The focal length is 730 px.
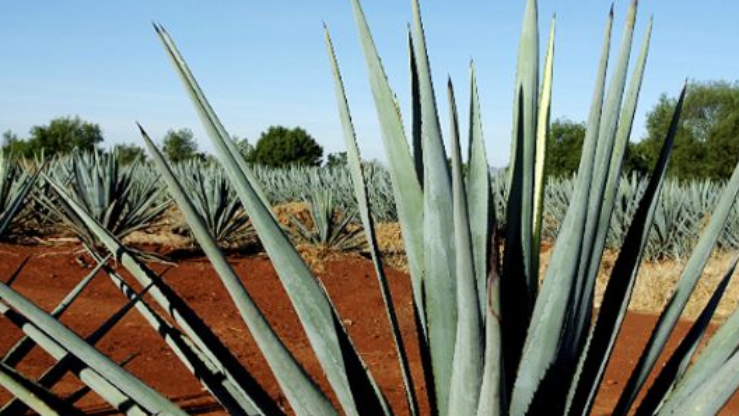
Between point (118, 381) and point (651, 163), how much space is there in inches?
1658

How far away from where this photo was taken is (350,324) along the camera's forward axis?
6.83 meters

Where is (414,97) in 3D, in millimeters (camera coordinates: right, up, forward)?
(89, 217, 1428)

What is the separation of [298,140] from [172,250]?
4140 cm

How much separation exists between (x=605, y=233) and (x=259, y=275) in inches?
290

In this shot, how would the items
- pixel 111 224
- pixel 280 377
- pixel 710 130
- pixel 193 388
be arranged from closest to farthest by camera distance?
pixel 280 377
pixel 193 388
pixel 111 224
pixel 710 130

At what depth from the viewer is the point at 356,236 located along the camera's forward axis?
10.6 m

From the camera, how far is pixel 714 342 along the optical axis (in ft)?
4.81

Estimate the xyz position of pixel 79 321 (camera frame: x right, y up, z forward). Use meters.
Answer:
(-2.29, -0.90, 5.88)

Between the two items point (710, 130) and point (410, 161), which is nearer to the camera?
point (410, 161)

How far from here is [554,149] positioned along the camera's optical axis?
45929 mm

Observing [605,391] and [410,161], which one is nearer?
[410,161]

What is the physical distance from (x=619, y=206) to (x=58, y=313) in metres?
10.6

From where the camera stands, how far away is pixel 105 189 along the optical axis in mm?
8970

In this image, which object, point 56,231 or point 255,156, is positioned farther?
point 255,156

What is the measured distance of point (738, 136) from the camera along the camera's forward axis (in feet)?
132

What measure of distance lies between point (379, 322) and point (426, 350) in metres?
5.56

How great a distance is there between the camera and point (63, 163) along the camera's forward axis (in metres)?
10.7

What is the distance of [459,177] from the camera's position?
3.36 ft

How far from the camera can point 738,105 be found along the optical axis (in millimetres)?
43769

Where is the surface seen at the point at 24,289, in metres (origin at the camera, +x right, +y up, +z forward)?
(-3.17, -0.75, 6.88)

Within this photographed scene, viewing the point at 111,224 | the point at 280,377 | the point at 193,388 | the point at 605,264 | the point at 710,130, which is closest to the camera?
the point at 280,377

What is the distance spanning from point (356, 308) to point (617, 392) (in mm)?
3385
